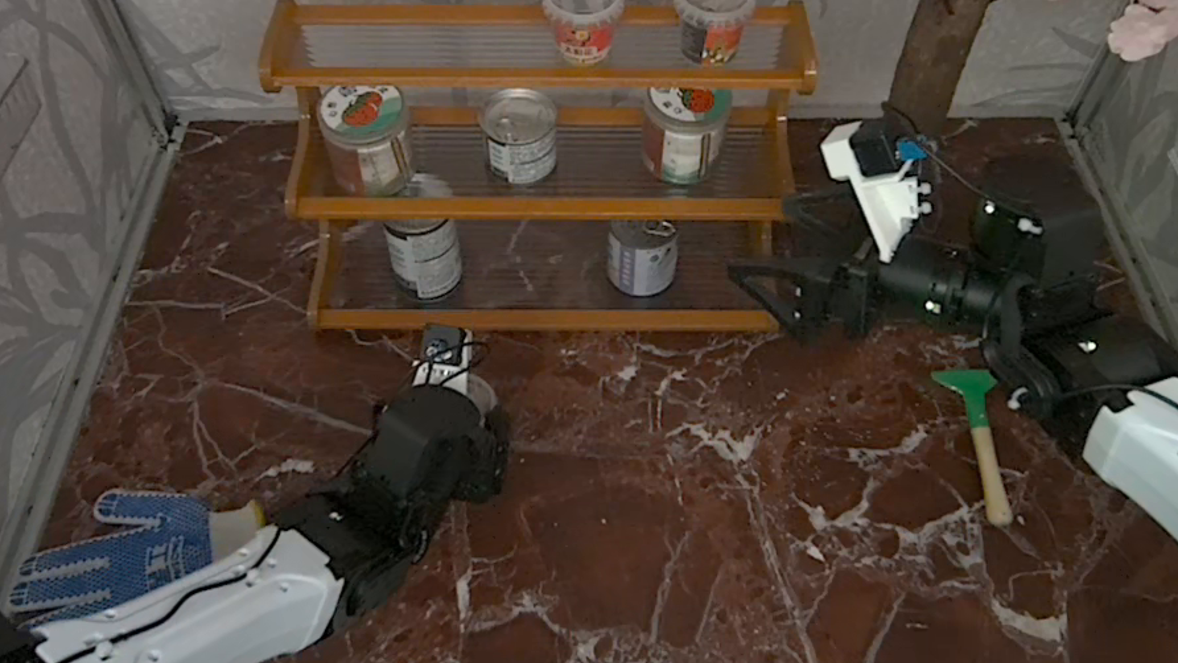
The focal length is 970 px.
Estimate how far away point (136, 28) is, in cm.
115.1
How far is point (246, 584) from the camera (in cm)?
55.3
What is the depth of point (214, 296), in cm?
106.0
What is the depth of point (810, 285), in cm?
64.0
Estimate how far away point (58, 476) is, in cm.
94.9
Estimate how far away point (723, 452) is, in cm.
94.5
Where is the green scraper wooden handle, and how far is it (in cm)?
(997, 502), 89.7 cm
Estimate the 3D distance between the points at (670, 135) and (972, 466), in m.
0.43
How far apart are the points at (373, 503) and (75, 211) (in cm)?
63.8
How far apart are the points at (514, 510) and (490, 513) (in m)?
0.02
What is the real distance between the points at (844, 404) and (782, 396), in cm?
6.3
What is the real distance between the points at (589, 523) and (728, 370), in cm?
21.8
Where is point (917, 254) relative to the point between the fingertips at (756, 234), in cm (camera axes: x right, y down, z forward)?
9.5, 1.0, -7.8
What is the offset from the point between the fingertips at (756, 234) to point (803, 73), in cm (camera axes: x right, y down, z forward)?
6.2, -13.6, 11.3
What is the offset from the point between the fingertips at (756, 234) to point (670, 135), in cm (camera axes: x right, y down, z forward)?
-4.9, -8.6, 17.6
